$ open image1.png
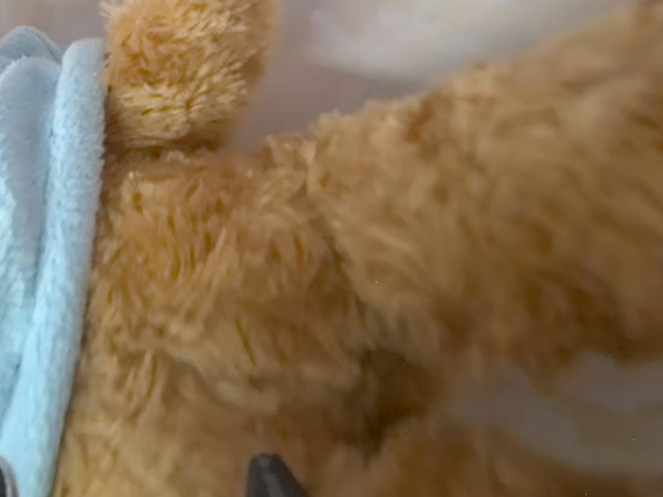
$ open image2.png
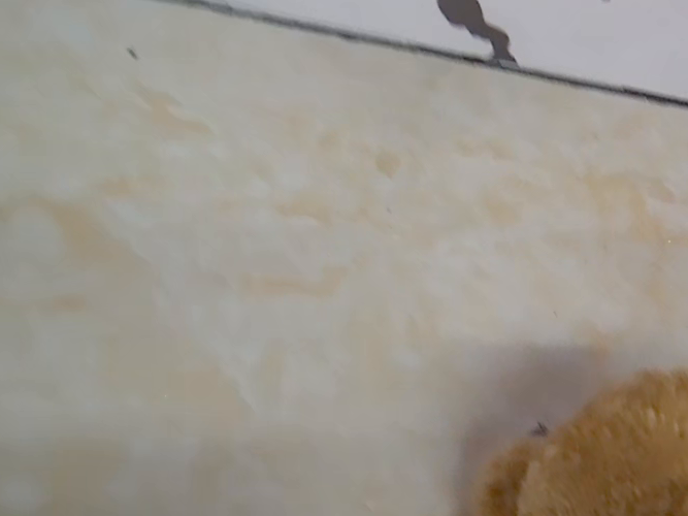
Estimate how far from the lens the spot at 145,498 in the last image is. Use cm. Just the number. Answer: 27.2
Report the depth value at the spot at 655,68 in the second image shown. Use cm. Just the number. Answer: 59.4
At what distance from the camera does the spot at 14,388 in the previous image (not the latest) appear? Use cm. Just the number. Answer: 11.5
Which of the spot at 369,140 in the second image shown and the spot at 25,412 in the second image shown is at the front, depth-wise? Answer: spot at 25,412 in the second image shown
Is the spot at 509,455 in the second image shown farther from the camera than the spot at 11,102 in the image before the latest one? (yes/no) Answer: yes
